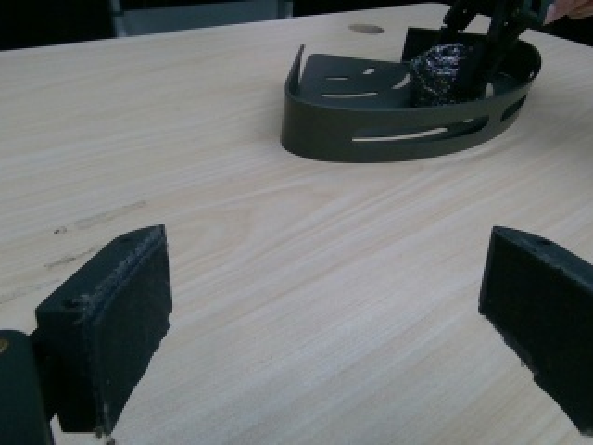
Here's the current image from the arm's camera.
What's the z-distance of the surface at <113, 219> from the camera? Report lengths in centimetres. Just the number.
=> 22.9
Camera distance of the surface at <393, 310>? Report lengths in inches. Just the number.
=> 7.6
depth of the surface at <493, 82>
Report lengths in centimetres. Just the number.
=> 41.5
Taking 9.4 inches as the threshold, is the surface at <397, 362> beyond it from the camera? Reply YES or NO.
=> NO
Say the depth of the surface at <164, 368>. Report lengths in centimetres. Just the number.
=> 16.4
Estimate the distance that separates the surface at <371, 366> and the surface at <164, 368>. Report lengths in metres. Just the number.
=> 0.087
